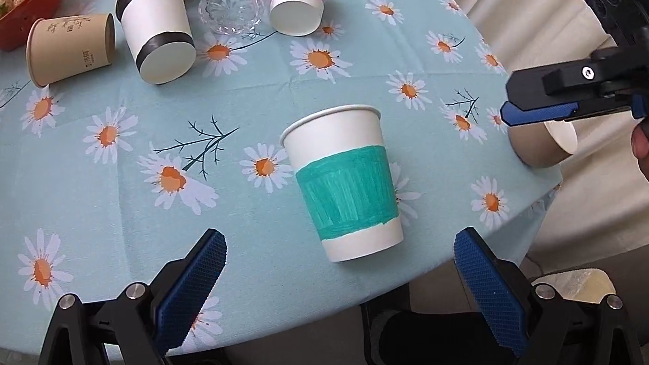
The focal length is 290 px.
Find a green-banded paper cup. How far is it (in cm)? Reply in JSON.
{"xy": [336, 152], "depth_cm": 17.1}
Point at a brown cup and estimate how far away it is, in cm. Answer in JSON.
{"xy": [543, 144], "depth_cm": 28.0}
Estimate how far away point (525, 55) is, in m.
0.770
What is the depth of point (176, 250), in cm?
16.9
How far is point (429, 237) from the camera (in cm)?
23.8
